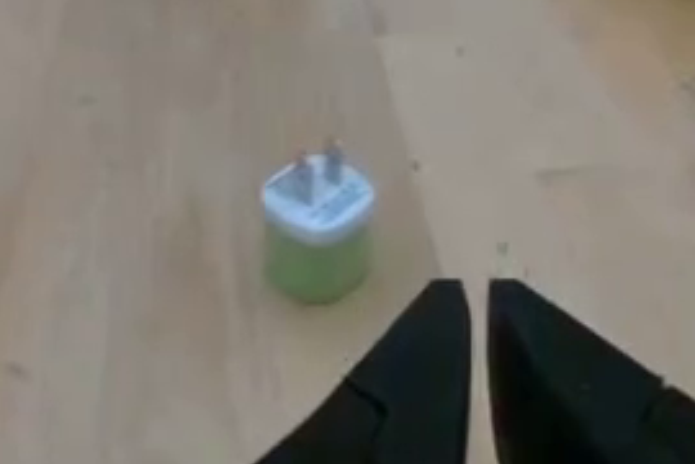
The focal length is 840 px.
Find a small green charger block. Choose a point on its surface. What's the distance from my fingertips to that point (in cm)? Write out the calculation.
Where the fingertips would meet: pixel (472, 313), depth ≈ 10.9 cm
Small green charger block: pixel (317, 194), depth ≈ 25.7 cm
Ahead = object depth - fingertip depth = 25.7 - 10.9 = 14.8 cm
Right of the fingertips ≈ -3.3 cm
Down from the fingertips ≈ -1.1 cm
Distance = √(ahead² + right² + down²) = √(14.8² + (-3.3)² + (-1.1)²) = 15.2 cm
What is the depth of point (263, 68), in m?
0.372
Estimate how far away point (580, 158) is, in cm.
33.9
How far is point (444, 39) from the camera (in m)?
0.399
